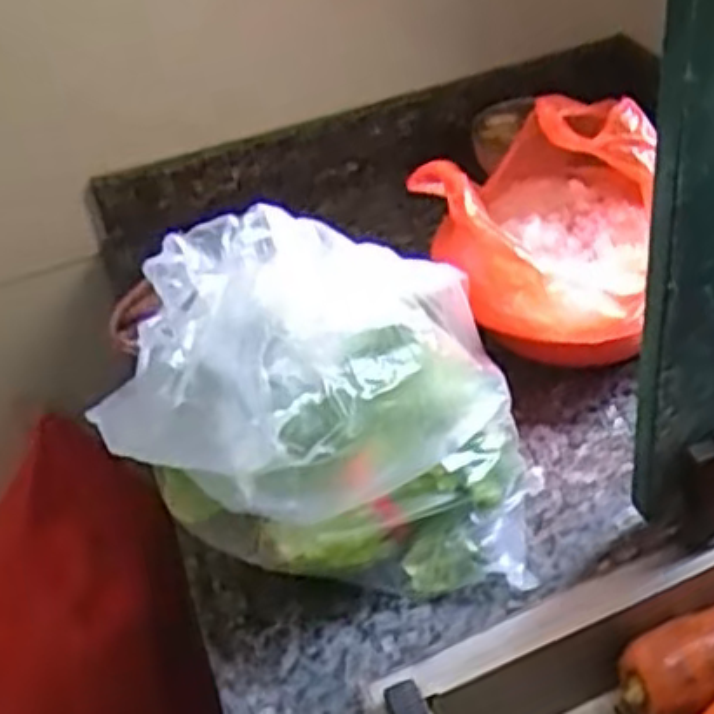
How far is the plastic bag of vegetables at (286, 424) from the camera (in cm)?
59.9
